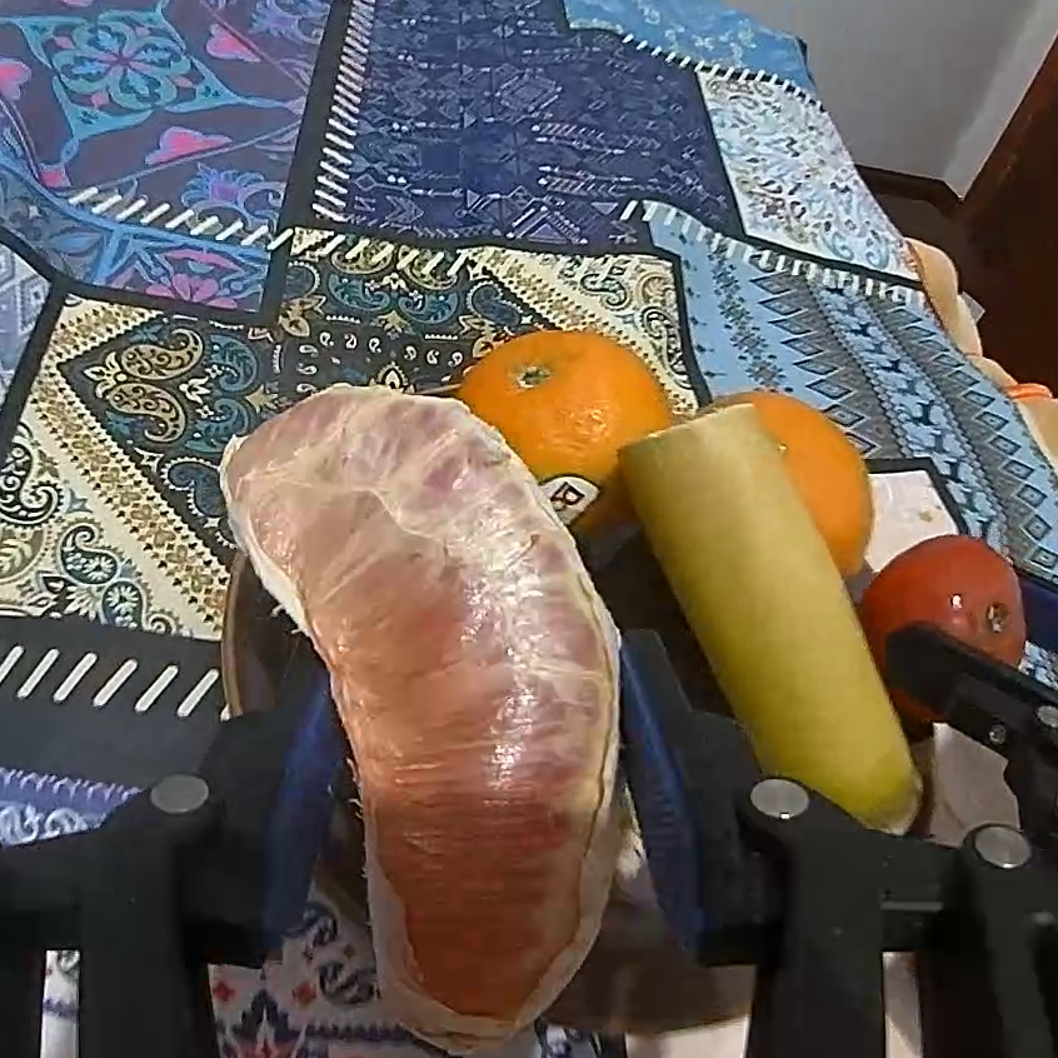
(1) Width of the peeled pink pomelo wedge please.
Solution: 4.1 cm
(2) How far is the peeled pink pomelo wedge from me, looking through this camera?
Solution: 10.0 cm
